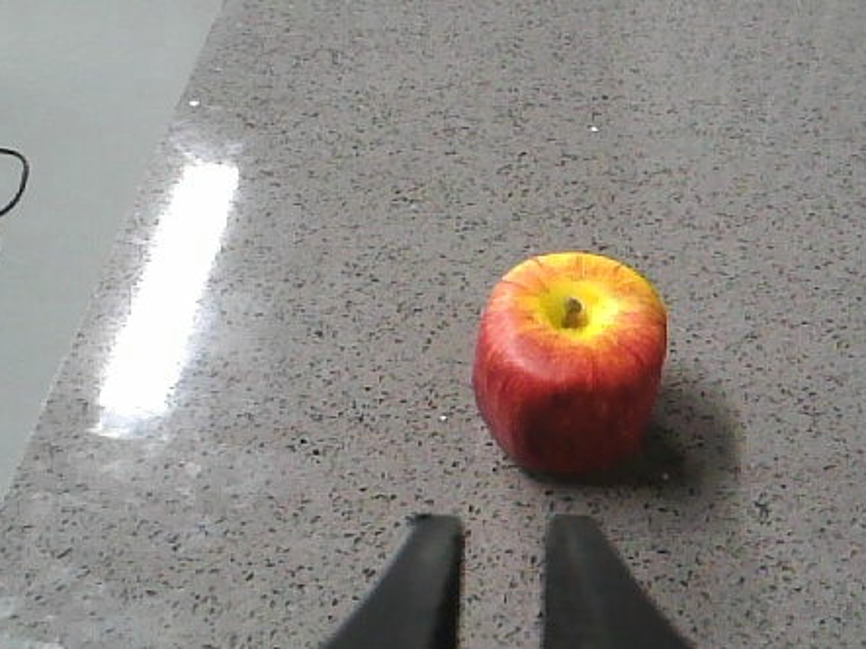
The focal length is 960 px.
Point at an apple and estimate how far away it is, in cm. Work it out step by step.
Location: (575, 325)
Edge pixels: (550, 471), (586, 253)
Apparent size = sqrt((586 - 550)^2 + (471 - 253)^2) = 221 px
True size ≈ 7.4 cm
Distance from the camera = focal length * true size / apparent size = 960 * 7.4 / 221 = 32.1 cm
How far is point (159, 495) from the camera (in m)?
0.332
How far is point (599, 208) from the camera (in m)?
0.451
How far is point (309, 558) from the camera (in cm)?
31.7
